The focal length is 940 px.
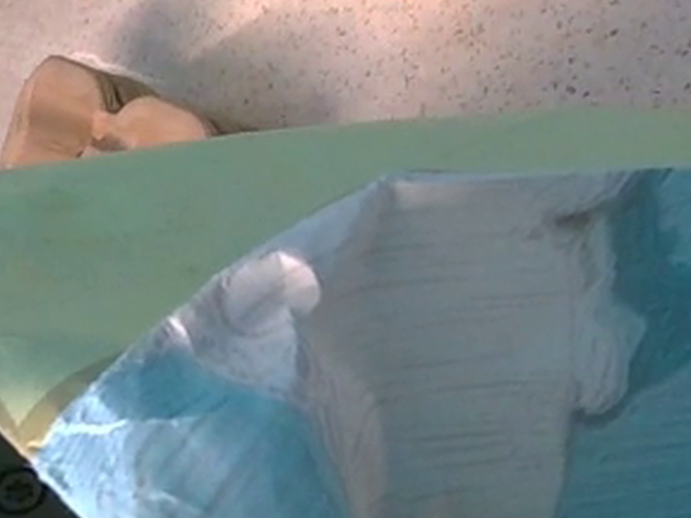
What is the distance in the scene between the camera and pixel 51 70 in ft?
1.78

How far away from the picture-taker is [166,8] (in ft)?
2.03

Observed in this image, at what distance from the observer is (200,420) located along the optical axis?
6.9cm

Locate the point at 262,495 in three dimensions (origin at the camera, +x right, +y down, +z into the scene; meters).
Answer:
(-0.006, 0.017, 0.068)

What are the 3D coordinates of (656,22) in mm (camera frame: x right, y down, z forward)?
(121, -92, 362)

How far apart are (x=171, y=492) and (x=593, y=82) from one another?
346mm

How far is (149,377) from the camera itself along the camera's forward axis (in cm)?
7.0

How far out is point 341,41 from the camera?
0.49m

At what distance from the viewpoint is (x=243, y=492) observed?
6.7 cm

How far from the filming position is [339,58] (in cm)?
49.1

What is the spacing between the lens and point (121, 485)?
0.214 ft

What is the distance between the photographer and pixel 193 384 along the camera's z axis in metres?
0.07

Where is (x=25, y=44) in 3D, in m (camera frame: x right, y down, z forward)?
(-0.264, -0.177, 0.769)
